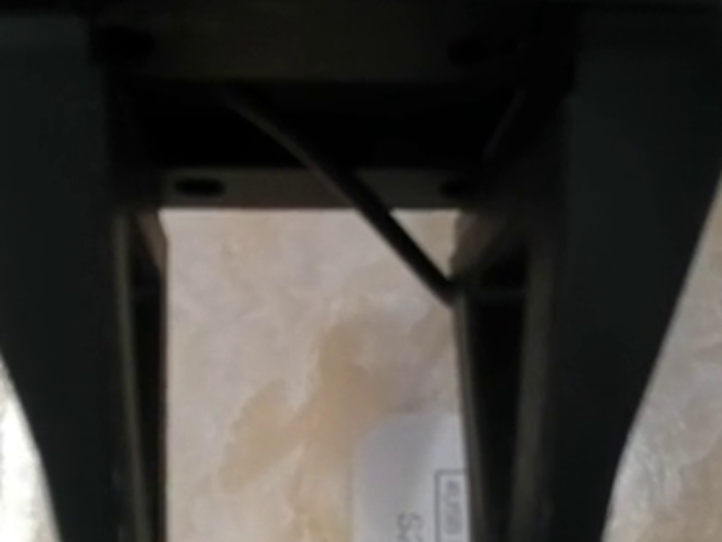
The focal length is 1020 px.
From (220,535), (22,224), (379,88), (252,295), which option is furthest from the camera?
(252,295)

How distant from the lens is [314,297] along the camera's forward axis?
0.260 meters

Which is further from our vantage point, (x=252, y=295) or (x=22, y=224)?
(x=252, y=295)

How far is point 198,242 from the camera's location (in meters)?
0.264

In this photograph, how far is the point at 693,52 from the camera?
0.098 meters

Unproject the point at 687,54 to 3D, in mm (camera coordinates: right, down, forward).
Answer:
(33, -21, 98)

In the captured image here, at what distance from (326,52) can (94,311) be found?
36mm

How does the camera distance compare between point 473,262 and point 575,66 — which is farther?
point 473,262

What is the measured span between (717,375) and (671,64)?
6.86 inches

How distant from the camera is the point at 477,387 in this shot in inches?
5.42

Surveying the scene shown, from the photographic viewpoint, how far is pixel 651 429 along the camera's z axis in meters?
0.249

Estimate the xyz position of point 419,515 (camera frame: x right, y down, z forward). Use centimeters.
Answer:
(1.3, 5.4, 22.5)

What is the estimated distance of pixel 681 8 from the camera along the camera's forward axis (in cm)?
9.7

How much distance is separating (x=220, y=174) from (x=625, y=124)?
62 millimetres

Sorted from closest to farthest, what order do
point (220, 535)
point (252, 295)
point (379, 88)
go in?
point (379, 88)
point (220, 535)
point (252, 295)

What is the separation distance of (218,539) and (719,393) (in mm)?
130

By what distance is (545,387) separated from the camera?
0.103m

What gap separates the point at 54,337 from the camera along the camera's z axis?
9.6 centimetres

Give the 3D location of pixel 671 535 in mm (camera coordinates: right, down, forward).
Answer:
(75, 65, 240)

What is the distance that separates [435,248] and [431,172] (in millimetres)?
124

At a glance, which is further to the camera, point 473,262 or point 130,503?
point 473,262

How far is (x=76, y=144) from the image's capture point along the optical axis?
9.3 cm

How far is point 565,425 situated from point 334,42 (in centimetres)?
4.6
